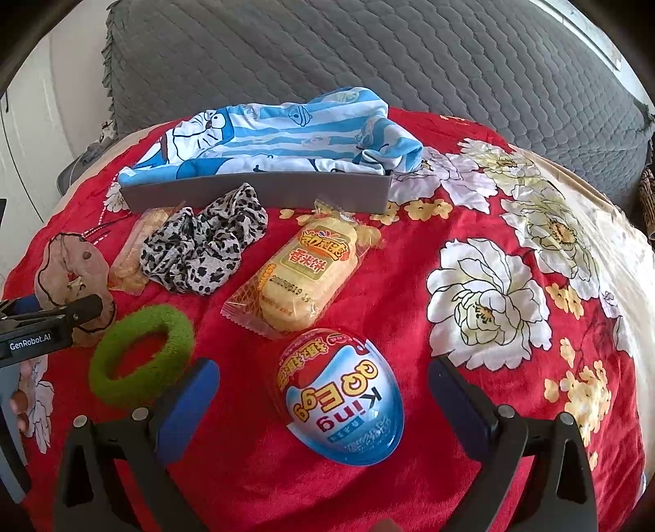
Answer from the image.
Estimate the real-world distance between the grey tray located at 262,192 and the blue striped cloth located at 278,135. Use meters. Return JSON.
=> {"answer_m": 0.175}
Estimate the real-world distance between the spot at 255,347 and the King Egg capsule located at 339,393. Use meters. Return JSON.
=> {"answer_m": 0.067}
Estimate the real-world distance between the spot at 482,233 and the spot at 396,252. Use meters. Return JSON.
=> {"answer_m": 0.079}
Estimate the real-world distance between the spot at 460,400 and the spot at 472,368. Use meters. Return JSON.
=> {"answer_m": 0.055}
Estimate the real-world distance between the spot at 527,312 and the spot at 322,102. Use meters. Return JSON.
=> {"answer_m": 0.376}
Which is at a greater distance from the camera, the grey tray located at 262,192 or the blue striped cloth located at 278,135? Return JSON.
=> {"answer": "blue striped cloth"}
